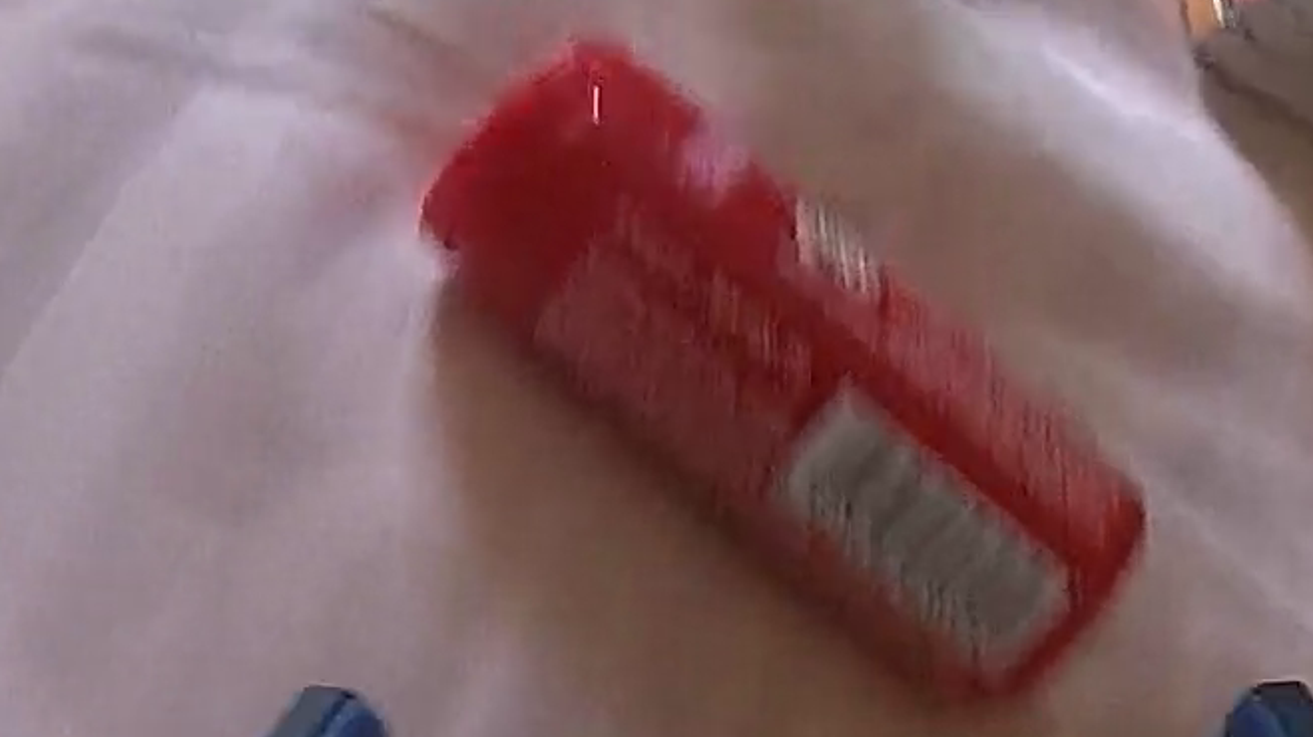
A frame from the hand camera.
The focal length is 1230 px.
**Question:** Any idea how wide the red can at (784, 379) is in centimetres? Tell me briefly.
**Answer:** Best guess: 3.5cm.

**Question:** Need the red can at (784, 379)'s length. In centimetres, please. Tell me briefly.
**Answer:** close to 8.9cm

